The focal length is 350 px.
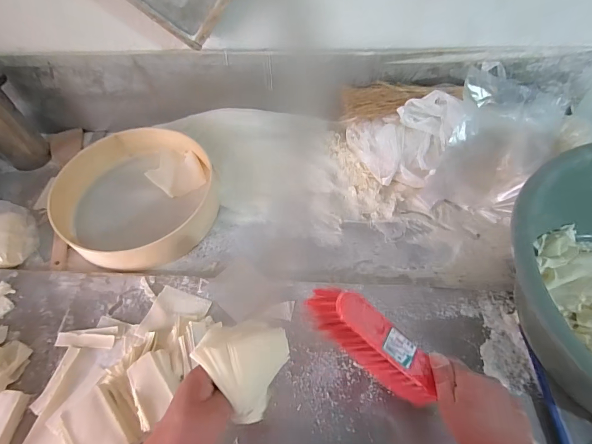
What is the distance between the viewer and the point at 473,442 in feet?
1.143

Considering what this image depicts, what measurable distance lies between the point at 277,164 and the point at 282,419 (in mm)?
486

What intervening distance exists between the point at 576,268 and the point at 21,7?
3.505ft

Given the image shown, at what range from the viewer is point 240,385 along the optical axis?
335 mm

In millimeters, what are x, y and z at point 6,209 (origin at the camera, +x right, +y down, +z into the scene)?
(-553, -24, 668)

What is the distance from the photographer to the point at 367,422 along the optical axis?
48.3 centimetres

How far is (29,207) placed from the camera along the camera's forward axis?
0.733 metres

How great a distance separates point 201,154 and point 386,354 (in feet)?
1.881

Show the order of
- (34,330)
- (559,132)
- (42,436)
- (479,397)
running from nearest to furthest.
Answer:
(479,397) < (42,436) < (34,330) < (559,132)

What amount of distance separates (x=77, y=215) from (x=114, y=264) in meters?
0.166

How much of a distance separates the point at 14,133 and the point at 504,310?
102.1 centimetres

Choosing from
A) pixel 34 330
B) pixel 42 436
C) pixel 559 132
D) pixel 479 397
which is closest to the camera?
pixel 479 397

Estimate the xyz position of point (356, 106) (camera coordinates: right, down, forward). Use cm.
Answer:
(12.5, -23.6, 71.7)

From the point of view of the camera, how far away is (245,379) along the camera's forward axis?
1.110ft

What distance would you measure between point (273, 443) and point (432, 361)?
0.245m

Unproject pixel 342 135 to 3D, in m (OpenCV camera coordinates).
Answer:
(0.101, -0.190, 0.766)

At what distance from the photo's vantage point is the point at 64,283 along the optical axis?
61.0cm

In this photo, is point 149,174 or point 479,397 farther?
point 149,174

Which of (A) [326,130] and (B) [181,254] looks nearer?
(B) [181,254]

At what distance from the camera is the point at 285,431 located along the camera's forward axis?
47.9 centimetres

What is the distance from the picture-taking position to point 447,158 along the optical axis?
0.663 m

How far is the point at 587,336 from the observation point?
51.1 cm
